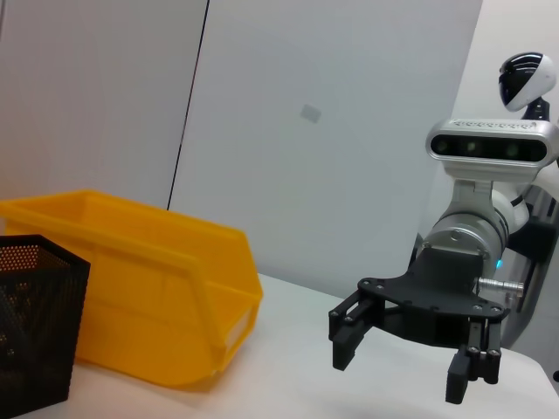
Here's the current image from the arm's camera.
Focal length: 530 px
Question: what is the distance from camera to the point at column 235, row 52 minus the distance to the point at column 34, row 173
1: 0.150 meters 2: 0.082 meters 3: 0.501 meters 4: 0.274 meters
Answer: 4: 0.274 meters

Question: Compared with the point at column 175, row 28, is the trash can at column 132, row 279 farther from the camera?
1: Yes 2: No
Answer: 2: No

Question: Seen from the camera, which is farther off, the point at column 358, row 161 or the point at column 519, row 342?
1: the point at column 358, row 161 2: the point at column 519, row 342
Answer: 2: the point at column 519, row 342

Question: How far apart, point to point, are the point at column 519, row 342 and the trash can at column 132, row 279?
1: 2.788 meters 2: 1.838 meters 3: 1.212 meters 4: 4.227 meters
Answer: 2: 1.838 meters

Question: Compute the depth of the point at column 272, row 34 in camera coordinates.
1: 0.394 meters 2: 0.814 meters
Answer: 2: 0.814 meters

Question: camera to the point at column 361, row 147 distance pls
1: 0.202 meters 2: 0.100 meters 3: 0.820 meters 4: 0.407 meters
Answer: 3: 0.820 meters

